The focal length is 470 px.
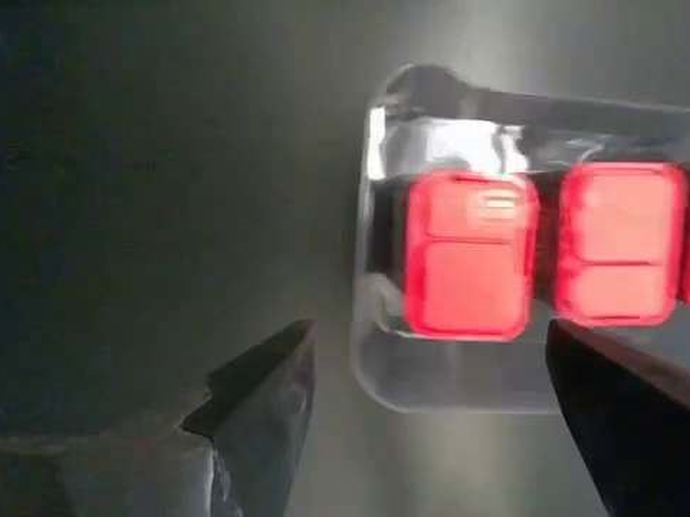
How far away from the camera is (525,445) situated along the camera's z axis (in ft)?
0.901

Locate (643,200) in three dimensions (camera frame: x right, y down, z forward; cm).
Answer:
(11.5, -2.3, 16.8)

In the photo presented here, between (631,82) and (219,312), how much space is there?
10.50 inches

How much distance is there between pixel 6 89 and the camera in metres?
0.256

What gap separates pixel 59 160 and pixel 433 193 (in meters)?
0.204

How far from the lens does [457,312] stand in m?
0.176

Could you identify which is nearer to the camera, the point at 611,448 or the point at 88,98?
the point at 611,448

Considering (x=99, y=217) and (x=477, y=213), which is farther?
(x=99, y=217)

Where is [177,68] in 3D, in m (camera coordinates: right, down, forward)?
(-0.087, -0.100, 0.253)

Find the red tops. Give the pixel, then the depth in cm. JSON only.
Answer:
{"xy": [466, 259], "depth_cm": 17.3}

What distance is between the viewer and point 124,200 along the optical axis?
0.857ft

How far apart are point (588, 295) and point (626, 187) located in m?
0.044

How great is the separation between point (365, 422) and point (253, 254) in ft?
0.386

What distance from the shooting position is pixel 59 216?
263 mm

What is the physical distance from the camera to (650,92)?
248mm

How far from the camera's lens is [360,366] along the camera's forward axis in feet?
0.608

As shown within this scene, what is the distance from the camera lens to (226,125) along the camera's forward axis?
25.6 cm

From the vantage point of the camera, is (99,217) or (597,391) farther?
(99,217)
